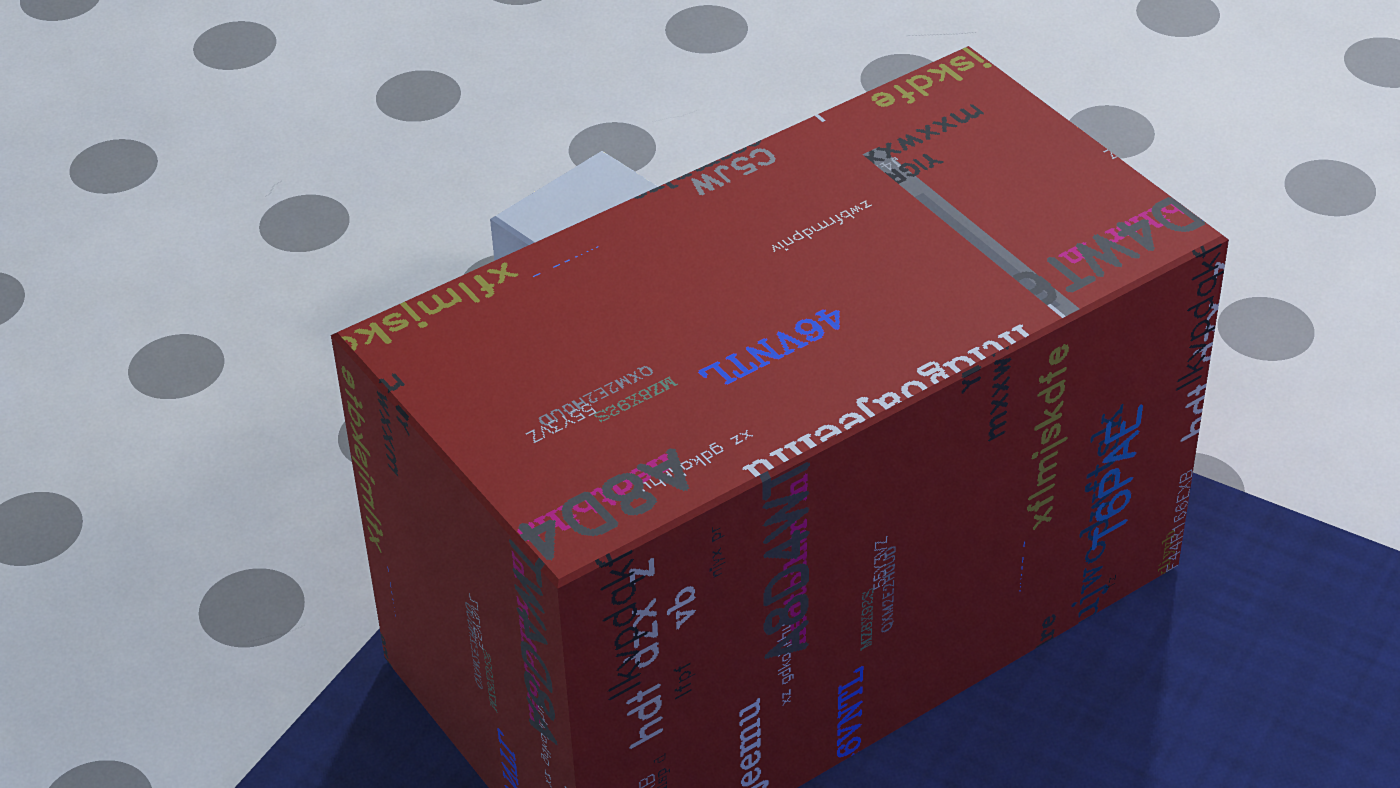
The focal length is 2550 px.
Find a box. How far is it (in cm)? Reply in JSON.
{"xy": [784, 441], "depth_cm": 37.4}
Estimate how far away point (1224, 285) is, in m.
0.518
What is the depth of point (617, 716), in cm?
38.2
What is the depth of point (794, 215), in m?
0.412
